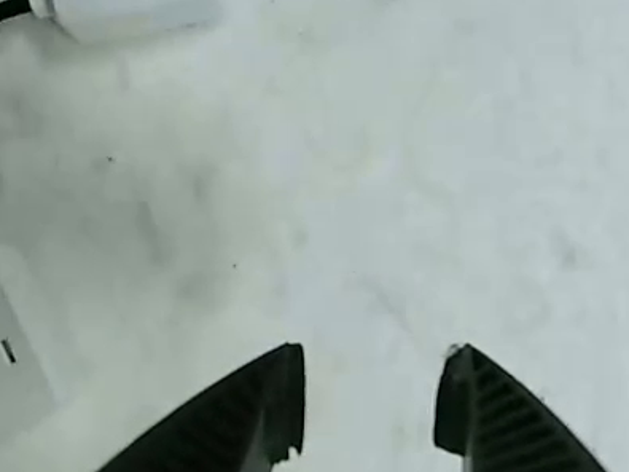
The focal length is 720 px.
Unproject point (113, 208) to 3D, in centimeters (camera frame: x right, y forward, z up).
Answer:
(-6.1, 22.2, 0.8)

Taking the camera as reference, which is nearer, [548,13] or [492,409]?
[492,409]

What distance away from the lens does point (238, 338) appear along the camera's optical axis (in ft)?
0.710

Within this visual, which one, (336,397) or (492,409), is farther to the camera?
(336,397)

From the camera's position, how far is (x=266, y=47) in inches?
8.98

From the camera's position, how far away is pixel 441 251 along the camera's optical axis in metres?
0.219

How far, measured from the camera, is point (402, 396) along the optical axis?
0.213 m

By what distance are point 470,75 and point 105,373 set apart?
0.473ft

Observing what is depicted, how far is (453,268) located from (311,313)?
4.6 cm

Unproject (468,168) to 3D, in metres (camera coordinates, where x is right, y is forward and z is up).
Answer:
(0.048, 0.222, 0.021)

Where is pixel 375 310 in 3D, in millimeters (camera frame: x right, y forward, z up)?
(18, 217, -23)

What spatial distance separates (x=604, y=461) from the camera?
21.0cm

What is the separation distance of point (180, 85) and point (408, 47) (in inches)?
2.83

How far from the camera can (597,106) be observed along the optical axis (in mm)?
224

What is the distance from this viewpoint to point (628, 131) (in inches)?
8.78

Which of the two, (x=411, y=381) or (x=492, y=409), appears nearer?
(x=492, y=409)

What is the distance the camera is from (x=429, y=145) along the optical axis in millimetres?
223

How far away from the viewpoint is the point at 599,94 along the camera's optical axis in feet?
0.737

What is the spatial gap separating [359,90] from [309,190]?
0.116 ft

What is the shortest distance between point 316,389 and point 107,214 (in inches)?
3.25

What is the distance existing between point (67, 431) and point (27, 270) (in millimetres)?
49
